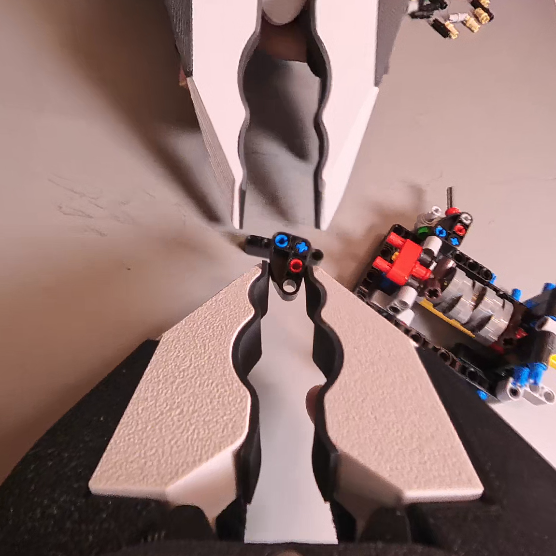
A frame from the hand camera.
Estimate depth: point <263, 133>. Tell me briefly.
Point <263, 133> is at a depth of 23.2 cm.
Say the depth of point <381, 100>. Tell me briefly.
In this image, the depth of point <381, 100> is roughly 25.7 cm.
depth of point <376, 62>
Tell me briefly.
Looking through the camera, point <376, 62> is about 16.5 cm away.
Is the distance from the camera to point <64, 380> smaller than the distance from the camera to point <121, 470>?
Nope
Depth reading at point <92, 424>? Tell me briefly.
From the lens, point <92, 424> is about 7.4 cm away.
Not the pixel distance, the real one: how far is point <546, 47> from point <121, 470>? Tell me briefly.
Point <546, 47> and point <121, 470> are 40.0 cm apart.
